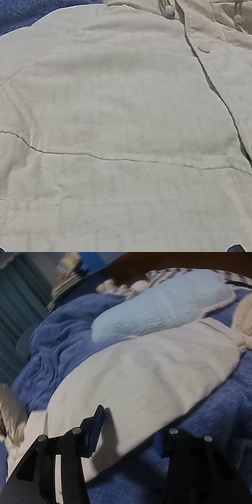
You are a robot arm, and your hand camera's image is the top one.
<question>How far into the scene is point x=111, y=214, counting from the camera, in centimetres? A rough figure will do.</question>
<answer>14 centimetres.</answer>
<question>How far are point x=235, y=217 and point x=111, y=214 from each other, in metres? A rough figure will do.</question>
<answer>0.07 metres.</answer>
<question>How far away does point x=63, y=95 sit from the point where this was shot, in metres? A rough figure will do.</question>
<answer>0.22 metres.</answer>
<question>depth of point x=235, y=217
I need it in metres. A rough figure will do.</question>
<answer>0.14 metres.</answer>
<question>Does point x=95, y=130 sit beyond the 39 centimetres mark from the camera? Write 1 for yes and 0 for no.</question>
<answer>0</answer>
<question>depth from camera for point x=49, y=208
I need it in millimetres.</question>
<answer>139 millimetres.</answer>
